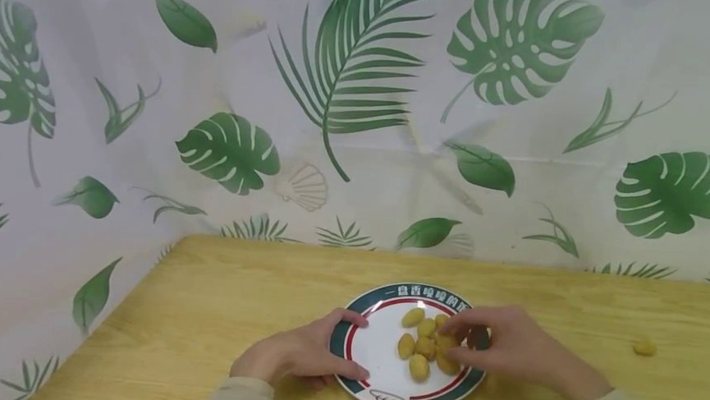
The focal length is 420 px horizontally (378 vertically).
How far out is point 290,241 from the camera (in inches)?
28.36

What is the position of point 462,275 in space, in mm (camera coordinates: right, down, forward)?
(161, 126, 615)

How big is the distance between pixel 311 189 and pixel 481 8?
344 mm

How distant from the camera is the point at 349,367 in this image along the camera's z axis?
468mm

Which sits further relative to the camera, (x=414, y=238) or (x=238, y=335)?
(x=414, y=238)

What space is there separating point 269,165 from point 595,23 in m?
0.439

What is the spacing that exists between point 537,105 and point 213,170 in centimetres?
46.5

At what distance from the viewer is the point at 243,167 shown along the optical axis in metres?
0.639

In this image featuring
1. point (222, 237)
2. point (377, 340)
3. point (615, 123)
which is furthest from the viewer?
point (222, 237)

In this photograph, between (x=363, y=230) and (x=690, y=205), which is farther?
(x=363, y=230)

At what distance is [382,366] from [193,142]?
40.7 cm

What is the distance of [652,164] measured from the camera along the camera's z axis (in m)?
0.474

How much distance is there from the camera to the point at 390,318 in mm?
551

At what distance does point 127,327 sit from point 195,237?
0.195 m

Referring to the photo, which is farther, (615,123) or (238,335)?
(238,335)

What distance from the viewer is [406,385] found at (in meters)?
0.468

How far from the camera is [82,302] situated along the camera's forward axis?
0.581 m

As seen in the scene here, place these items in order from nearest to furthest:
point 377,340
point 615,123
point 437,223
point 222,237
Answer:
1. point 615,123
2. point 377,340
3. point 437,223
4. point 222,237

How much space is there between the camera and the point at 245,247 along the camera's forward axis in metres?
0.725

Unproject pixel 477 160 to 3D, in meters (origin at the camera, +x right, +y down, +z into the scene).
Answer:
(0.155, -0.056, 0.528)

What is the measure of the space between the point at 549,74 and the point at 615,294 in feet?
1.173

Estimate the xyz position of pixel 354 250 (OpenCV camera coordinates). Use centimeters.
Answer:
(0.0, 9.2, 69.0)

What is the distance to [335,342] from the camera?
0.520 m
